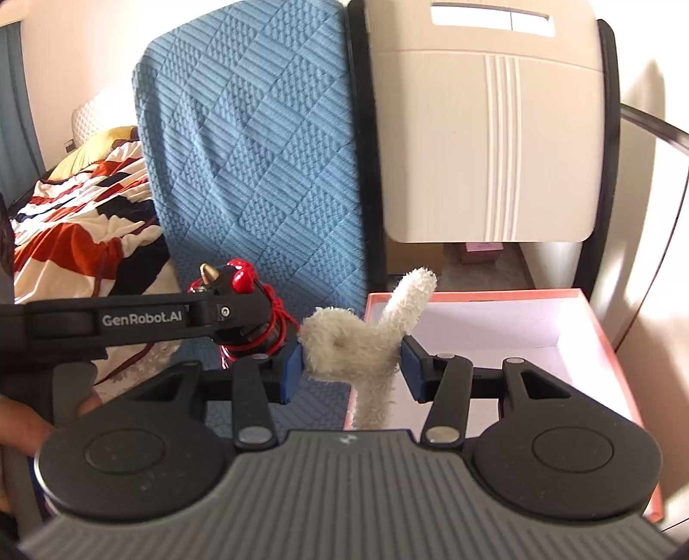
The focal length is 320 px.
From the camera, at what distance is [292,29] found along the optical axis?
0.976 ft

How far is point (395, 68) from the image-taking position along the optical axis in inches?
11.95

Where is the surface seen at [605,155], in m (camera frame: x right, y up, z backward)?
(0.329, 0.138, -0.294)

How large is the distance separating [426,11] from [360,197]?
243 millimetres

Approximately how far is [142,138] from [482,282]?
115.5cm

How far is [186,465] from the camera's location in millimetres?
43

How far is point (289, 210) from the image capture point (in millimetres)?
420

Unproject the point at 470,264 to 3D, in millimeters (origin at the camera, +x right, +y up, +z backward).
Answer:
(481, -6, -1217)

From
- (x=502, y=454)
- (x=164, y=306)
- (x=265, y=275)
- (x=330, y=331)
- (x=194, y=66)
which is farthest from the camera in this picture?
(x=265, y=275)

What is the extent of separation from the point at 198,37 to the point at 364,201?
333 mm

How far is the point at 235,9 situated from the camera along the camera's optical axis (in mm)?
295

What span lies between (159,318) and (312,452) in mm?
83

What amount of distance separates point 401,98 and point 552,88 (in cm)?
18.7

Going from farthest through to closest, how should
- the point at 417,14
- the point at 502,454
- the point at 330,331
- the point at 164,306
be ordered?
the point at 417,14 → the point at 330,331 → the point at 164,306 → the point at 502,454

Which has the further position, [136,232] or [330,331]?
[136,232]

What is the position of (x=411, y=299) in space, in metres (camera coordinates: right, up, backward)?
(0.028, -0.017, -0.145)

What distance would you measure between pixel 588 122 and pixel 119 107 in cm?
199.8

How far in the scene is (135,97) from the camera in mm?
366

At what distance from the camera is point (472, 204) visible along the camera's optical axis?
36.5 centimetres

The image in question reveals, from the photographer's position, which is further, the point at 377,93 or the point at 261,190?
the point at 261,190

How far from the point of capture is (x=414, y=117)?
328 mm

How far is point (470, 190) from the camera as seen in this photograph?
357 millimetres

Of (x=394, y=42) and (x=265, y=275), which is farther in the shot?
(x=265, y=275)
